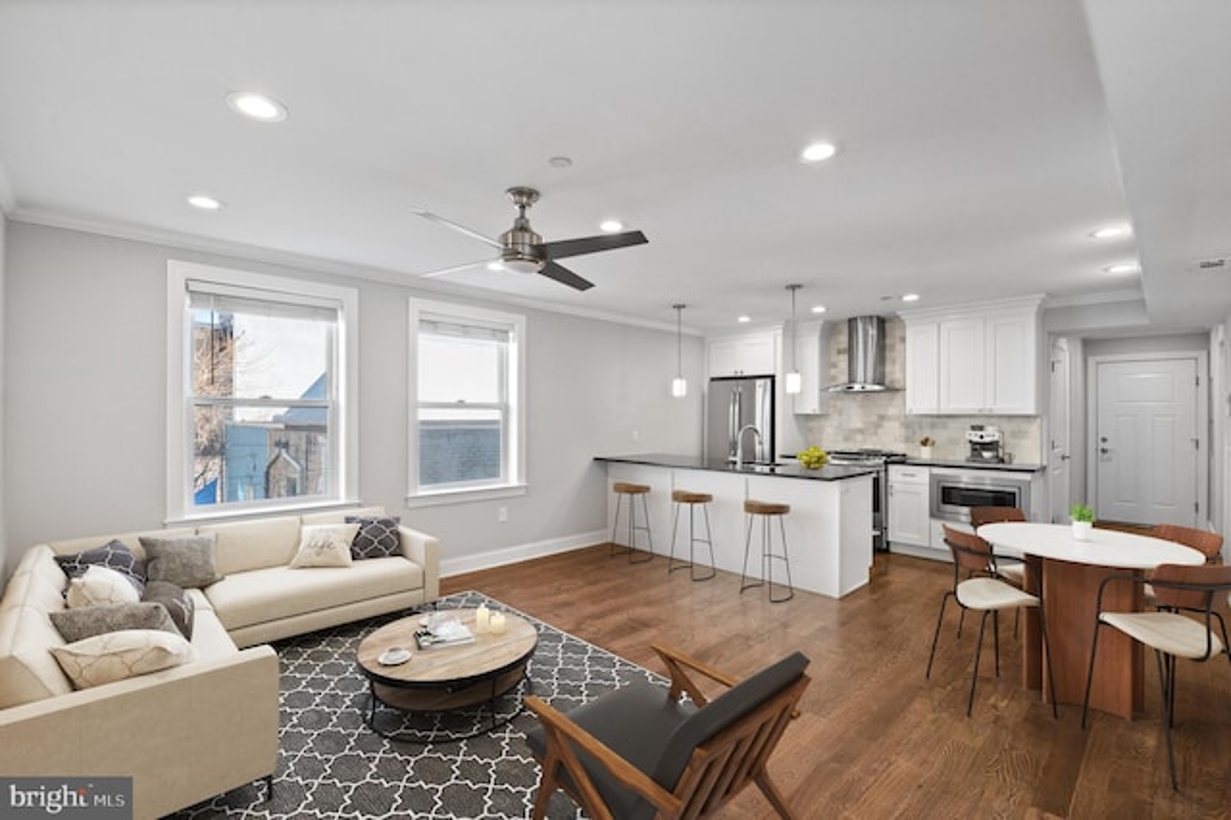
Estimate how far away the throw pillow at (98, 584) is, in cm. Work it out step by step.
Edge pixels: (65, 596), (140, 590)
True size ≈ 34.0 cm
Size in the image = √((140 − 65)² + (596 − 590)²) = 75 px
Focal length ≈ 580 px
Distance from the camera = focal length × true size ÷ size in the image = 580 × 34.0 ÷ 75 = 262.9 cm
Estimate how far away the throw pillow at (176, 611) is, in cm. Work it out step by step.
Edge pixels: (146, 583), (194, 623)
True size ≈ 31.4 cm
Size in the image = √((194 − 146)² + (623 − 583)²) = 62 px
Distance from the camera = focal length × true size ÷ size in the image = 580 × 31.4 ÷ 62 = 293.7 cm
